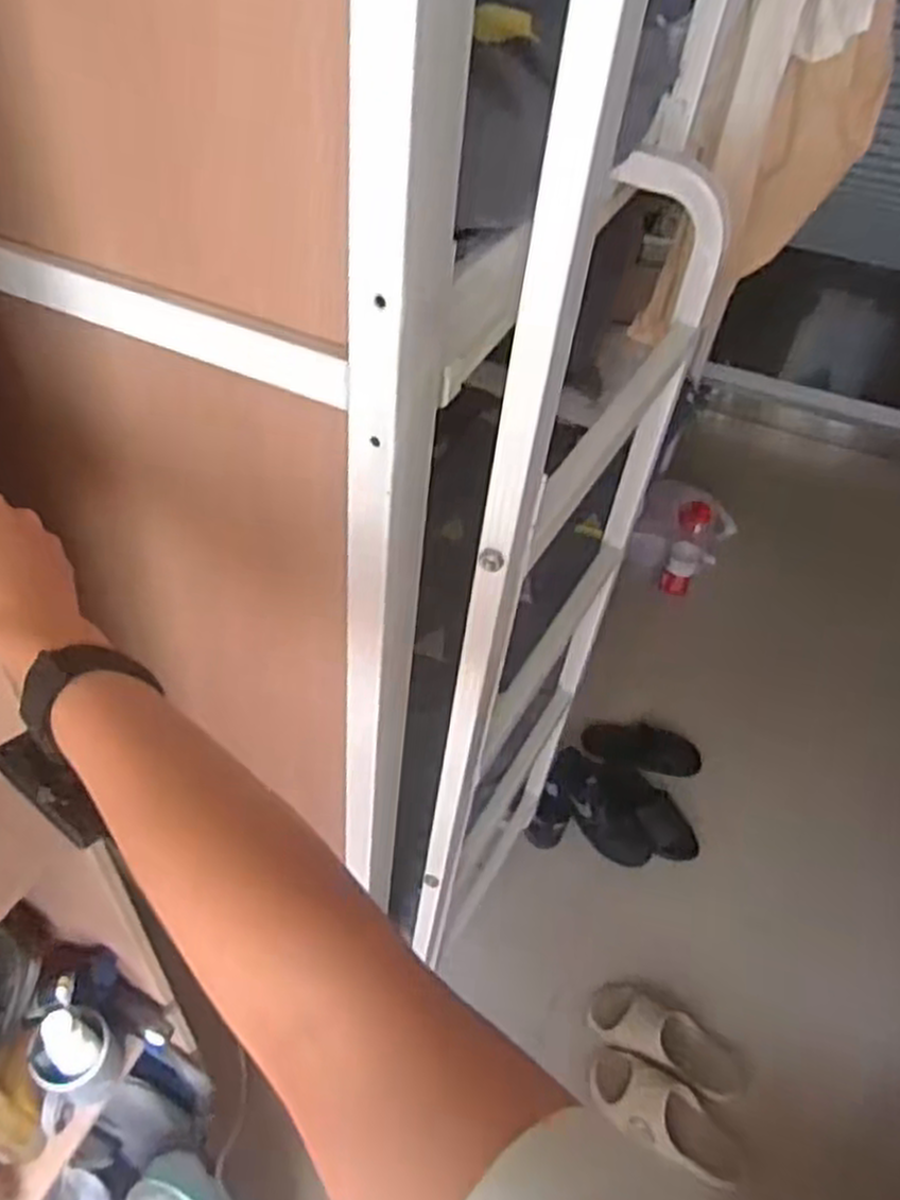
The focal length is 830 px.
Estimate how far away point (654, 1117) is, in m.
1.42
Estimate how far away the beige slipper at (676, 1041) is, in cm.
153.6
